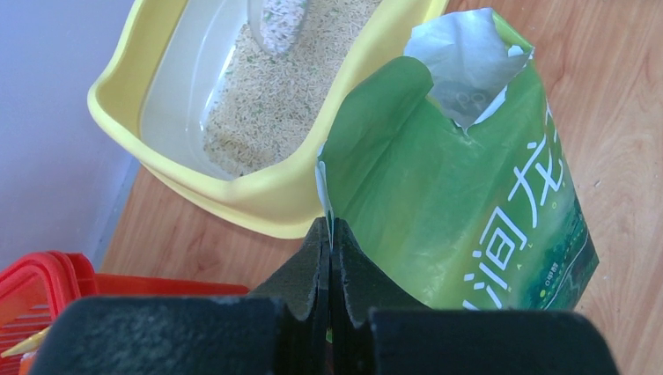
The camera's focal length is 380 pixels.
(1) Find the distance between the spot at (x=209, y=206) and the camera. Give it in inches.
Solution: Looks like 14.1 in.
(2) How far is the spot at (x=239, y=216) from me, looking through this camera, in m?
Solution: Close to 0.349 m.
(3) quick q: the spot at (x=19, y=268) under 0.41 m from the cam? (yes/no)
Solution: Yes.
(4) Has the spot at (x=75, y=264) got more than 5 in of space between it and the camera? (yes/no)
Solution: Yes.
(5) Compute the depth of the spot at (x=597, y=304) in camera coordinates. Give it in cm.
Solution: The spot at (x=597, y=304) sits about 32.3 cm away.
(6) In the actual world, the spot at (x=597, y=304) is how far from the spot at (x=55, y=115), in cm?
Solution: I'd say 59.2 cm.
